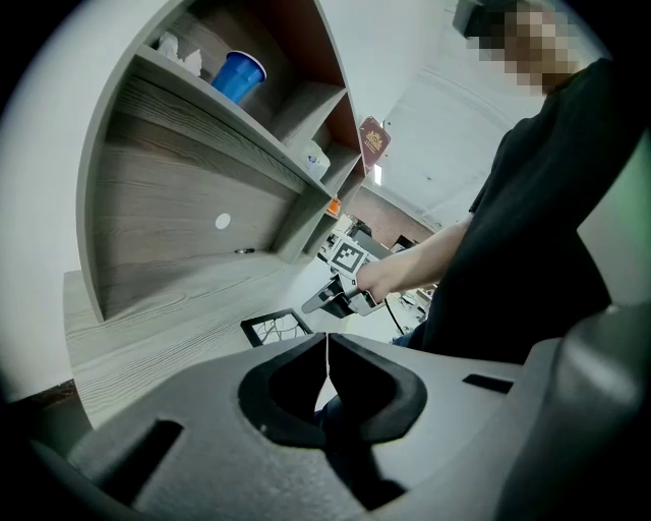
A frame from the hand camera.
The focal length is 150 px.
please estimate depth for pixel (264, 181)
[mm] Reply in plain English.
From where the picture was taken, pixel (264, 181) is about 428 mm away.
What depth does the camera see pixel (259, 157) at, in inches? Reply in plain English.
Seen from the camera, pixel (259, 157) lies at a depth of 13.3 in.
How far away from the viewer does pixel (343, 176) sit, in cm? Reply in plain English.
The range from the camera to pixel (343, 176) is 57.5 cm.
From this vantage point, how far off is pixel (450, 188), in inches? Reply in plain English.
The depth of pixel (450, 188) is 101.1 in.
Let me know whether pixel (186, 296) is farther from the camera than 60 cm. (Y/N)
N
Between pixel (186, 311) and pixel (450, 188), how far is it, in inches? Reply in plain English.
Straight-line distance, pixel (450, 188) to pixel (186, 311): 160.4 in.
